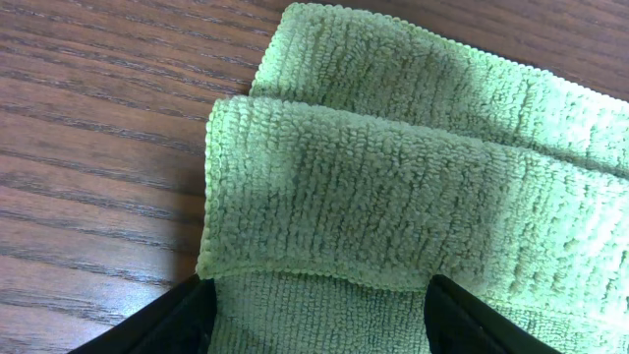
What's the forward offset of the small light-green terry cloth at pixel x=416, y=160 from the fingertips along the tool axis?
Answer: 1.3 centimeters.
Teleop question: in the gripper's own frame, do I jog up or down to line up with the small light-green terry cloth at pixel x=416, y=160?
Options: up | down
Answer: up
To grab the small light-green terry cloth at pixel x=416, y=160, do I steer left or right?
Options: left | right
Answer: right
